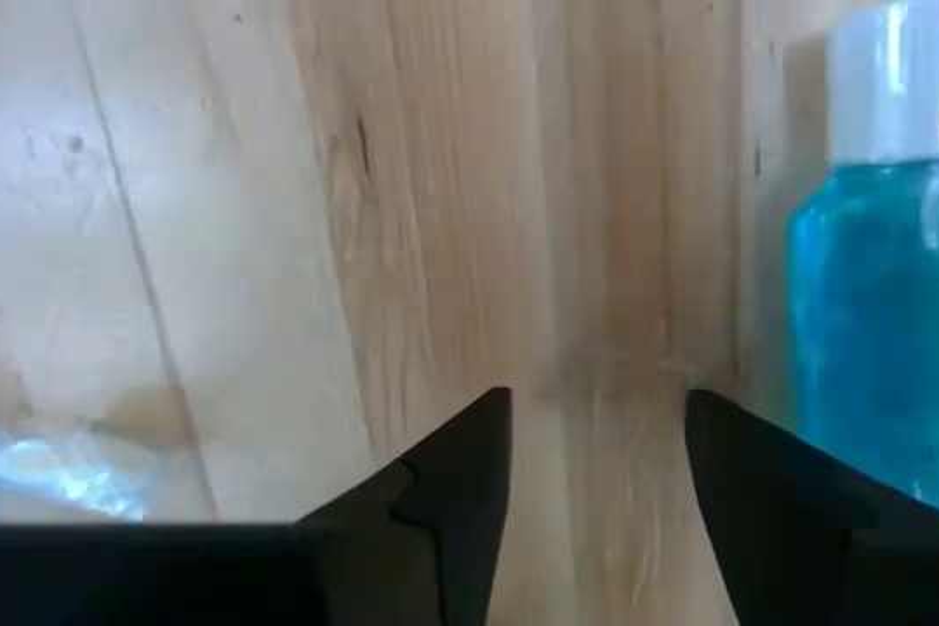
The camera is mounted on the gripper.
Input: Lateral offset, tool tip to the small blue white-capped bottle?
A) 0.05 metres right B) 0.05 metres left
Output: A
